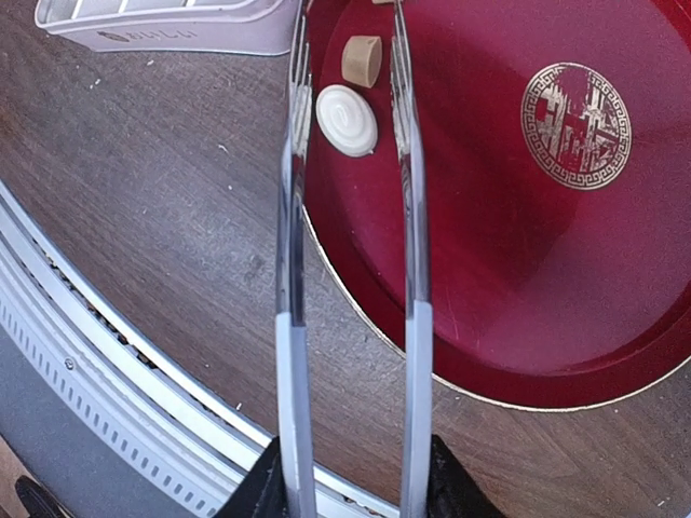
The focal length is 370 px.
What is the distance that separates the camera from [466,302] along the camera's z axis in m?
0.18

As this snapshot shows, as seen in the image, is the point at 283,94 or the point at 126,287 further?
the point at 126,287

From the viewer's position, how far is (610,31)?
147mm

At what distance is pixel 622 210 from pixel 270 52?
0.696 feet

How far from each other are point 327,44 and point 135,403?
273 millimetres

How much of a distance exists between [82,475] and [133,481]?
82 mm

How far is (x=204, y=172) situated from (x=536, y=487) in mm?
298

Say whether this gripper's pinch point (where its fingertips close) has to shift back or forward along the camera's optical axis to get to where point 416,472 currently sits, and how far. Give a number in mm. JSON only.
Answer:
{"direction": "back", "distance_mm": 23}

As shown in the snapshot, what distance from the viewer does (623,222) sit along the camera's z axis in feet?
0.54

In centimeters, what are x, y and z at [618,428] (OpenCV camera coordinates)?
(18.2, 11.8, 18.4)

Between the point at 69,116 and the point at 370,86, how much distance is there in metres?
0.23

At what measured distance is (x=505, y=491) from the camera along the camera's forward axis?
201 millimetres

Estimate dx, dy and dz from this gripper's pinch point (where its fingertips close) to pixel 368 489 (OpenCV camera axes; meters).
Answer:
(0.010, 0.103, 0.121)

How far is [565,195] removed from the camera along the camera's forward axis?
0.17m

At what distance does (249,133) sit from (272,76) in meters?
0.04

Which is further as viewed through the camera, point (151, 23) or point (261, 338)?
point (261, 338)

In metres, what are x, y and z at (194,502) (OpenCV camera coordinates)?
(-0.127, 0.201, 0.233)

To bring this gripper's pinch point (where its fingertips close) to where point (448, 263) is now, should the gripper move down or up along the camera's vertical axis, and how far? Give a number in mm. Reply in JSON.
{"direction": "up", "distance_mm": 51}

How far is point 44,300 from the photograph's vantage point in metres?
0.23

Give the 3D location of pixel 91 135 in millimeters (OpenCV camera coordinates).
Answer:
(-182, -85, 203)

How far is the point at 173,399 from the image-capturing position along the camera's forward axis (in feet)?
0.73

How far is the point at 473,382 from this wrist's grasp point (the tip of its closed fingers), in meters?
0.10

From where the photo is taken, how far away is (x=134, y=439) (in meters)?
0.23

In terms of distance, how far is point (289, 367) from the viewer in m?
0.07
